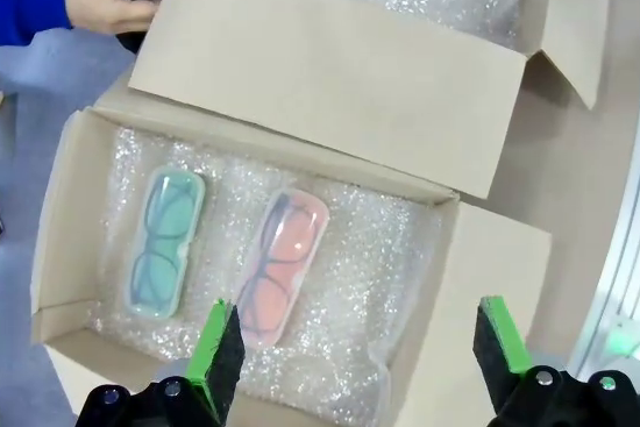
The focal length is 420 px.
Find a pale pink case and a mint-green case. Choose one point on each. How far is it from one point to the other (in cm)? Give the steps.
Pale pink case: at (279, 262), depth ~ 42.2 cm
Mint-green case: at (164, 242), depth ~ 42.8 cm
Difference in the image plane ~ 12.9 cm
Depth difference = 42.8 - 42.2 = 0.6 cm
Distance = sqrt(difference in the image plane**2 + depth difference**2) = sqrt(12.9**2 + 0.6**2) = 12.9 cm
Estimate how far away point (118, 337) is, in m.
0.43
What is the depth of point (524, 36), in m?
0.38
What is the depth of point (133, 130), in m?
0.44
